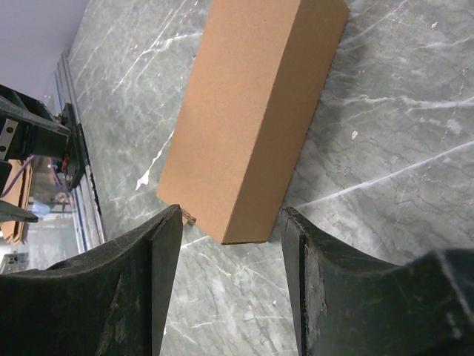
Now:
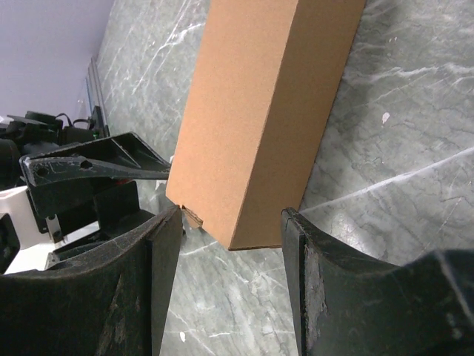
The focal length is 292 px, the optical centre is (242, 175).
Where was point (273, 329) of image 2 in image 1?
[254, 316]
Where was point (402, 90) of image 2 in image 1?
[368, 114]
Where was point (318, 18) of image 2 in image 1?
[303, 50]
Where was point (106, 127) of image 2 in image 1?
[79, 126]
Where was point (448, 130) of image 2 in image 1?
[401, 148]
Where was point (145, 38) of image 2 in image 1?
[126, 41]
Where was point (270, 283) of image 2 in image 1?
[252, 275]
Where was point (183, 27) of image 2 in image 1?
[168, 35]
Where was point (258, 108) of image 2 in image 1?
[251, 122]
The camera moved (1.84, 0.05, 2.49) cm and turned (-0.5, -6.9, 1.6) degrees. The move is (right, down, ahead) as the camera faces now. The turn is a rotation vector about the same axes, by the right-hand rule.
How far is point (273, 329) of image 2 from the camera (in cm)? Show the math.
In image 1: (254, 316)
Lens distortion: small
Without the rotation = (254, 316) rotated by (0.5, 6.9, -1.6) degrees = (293, 314)
Disparity in x = 293 − 273 = 20 px
Pixels from centre = 293 − 242 = 51 px
Depth = (focal length × move right − pixels from centre × move ahead) / disparity = (292 × 1.84 − 51 × 2.49) / 20 = (537.28 − 126.99) / 20 = 410.29 / 20 = 20.5 cm
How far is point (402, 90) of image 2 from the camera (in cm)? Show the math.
In image 1: (368, 114)
Lens distortion: small
Without the rotation = (368, 114) rotated by (0.5, 6.9, -1.6) degrees = (411, 103)
Disparity in y = 103 − 90 = 13 px
Pixels from centre = 103 − 175 = -72 px
Depth = (focal length × move down − pixels from centre × move ahead) / disparity = (292 × 0.05 − (-72) × 2.49) / 13 = (14.6 − (-179.28)) / 13 = 193.88 / 13 = 14.9 cm
